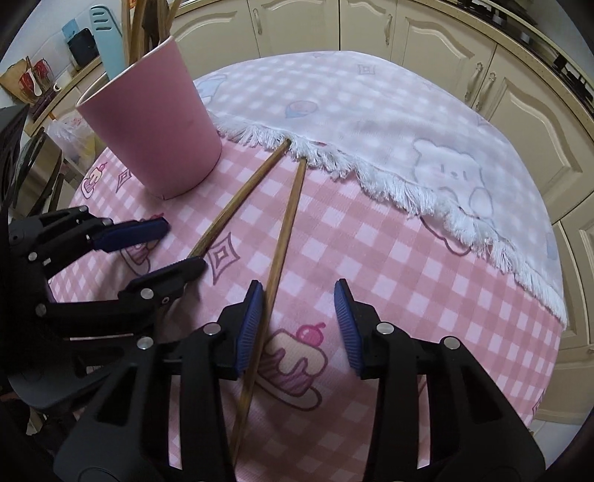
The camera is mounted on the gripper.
### Check whether the distance from the camera to the pink cup at pixel (x=156, y=122) is below 16 centimeters. Return JSON.
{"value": true}

### Give me the depth of the paler bear cloth at pixel (x=390, y=111). Measure in centimeters. Return JSON.
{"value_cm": 18.0}

### In this photo, does pixel (x=277, y=234) lie less than 8 centimeters from the point the shot was taken from? Return JSON.
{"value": false}

### how far the paler bear cloth at pixel (x=390, y=111) from the pink cup at pixel (x=156, y=122)
Measure in centimeters. Return JSON.
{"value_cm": 19.1}

### How far back is pixel (x=329, y=70) relative to pixel (x=223, y=220), as seen by the camera (centimeters)? Return JSON.
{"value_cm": 6.8}

